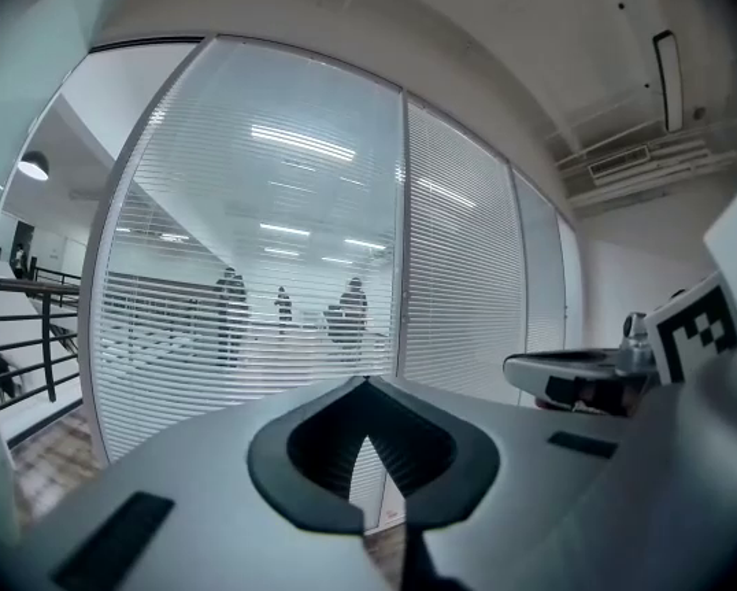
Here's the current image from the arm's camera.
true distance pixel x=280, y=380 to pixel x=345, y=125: 79.4 centimetres
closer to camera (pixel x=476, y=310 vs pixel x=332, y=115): pixel x=332, y=115
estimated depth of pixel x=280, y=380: 46.5 centimetres
